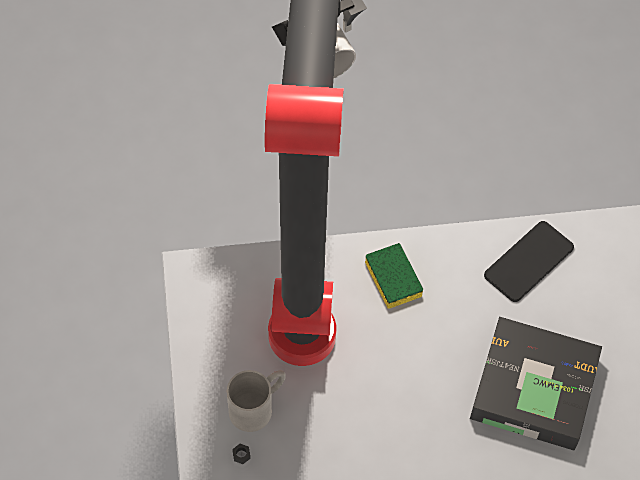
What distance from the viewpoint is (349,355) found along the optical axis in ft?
7.334

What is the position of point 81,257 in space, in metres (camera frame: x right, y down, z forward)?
(-0.544, 0.040, 3.161)

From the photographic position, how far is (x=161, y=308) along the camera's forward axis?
309.8 cm

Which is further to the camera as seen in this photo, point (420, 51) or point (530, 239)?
point (420, 51)

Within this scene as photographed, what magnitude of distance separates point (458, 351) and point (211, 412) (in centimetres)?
41.0

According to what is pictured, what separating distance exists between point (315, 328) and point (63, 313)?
1.108 m

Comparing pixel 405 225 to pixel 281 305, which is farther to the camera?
pixel 405 225

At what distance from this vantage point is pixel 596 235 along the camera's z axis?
7.737ft

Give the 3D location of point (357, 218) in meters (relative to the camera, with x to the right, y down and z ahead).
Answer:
(0.087, -0.050, 3.227)

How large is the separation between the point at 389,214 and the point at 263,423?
1.159 m

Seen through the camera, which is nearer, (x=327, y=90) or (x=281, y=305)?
(x=327, y=90)

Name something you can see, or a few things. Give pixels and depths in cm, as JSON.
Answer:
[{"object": "sponge", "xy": [393, 275], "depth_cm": 228.2}, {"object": "phone", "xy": [528, 261], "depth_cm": 232.0}]

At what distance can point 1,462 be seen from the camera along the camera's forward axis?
2907 millimetres

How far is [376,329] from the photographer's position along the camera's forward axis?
2260 mm

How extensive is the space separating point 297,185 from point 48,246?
1.524 metres

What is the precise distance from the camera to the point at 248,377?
2145mm

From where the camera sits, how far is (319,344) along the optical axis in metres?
2.206

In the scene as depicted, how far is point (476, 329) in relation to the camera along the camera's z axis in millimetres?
2263
